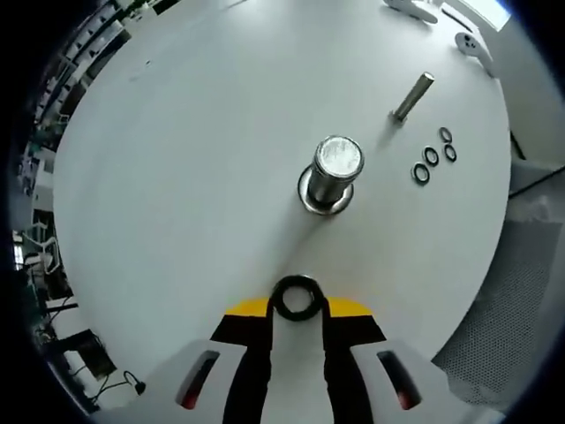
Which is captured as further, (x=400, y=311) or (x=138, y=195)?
(x=138, y=195)

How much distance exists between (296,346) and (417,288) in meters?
0.11

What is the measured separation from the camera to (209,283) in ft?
0.43

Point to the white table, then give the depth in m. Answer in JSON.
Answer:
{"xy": [194, 159], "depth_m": 0.141}

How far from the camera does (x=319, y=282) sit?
129 mm

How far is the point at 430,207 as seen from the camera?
12.8 centimetres

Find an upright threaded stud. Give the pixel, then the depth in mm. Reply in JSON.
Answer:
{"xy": [331, 172], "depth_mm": 69}

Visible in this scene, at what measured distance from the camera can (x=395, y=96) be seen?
137mm

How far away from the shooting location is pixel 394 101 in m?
0.14

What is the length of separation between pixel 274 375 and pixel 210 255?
12.4 centimetres

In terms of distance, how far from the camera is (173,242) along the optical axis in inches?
5.38

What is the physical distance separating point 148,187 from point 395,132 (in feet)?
0.78

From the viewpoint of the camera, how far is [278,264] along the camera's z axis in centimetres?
13.1

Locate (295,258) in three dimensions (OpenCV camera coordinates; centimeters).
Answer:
(0.0, 3.0, 13.1)

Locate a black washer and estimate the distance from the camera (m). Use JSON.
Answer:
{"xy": [297, 298], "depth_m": 0.128}

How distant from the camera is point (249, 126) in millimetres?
141

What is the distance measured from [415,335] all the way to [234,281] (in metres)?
0.17

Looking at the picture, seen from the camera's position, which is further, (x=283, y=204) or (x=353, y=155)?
(x=283, y=204)

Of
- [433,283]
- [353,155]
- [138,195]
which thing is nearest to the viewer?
[353,155]

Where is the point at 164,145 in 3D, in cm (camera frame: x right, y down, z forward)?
(-13.1, -7.1, 14.5)
